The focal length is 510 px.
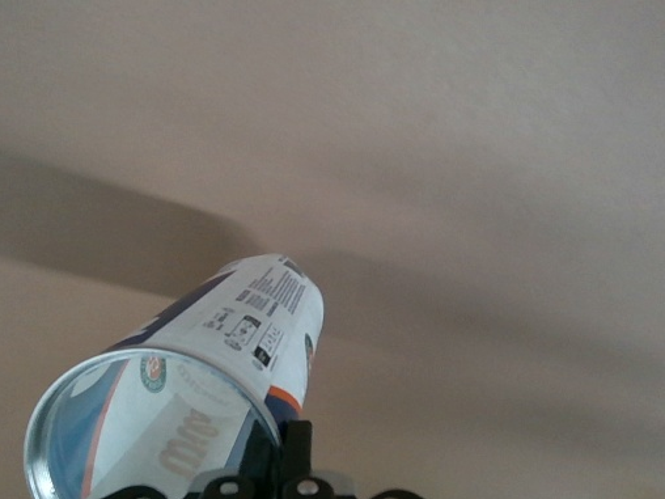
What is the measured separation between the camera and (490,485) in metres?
0.549

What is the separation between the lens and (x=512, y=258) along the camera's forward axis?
0.441 meters

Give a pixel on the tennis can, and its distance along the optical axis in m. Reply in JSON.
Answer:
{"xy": [233, 337], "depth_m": 0.167}

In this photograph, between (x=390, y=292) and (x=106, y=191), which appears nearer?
(x=106, y=191)

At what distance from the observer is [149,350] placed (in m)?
0.153

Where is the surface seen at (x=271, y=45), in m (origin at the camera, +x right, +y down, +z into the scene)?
(-0.041, -0.135, 0.343)

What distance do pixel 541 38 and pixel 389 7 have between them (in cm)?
11.5

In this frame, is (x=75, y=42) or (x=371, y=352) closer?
(x=75, y=42)

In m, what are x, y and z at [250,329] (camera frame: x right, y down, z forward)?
(-0.029, 0.028, 0.178)

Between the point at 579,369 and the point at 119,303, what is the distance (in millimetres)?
435

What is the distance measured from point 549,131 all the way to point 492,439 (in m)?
0.312

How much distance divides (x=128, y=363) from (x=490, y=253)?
325 mm

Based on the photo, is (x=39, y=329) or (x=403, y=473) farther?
(x=403, y=473)

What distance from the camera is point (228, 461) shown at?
18.6cm

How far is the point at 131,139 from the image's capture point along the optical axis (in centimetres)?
34.9

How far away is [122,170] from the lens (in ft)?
1.167

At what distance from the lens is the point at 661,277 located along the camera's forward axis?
1.569 feet

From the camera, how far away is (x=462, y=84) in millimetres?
377
